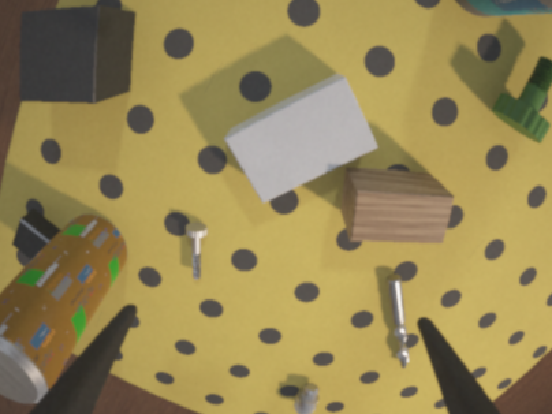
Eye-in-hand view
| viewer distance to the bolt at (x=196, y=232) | 23.8 centimeters. |
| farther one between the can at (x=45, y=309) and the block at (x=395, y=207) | The block. |
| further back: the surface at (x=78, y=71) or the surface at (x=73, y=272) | The surface at (x=73, y=272). |
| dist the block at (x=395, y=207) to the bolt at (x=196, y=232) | 12.5 centimeters. |
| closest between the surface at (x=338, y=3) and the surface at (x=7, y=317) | The surface at (x=7, y=317). |
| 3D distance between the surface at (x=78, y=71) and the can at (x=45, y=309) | 12.1 centimeters. |
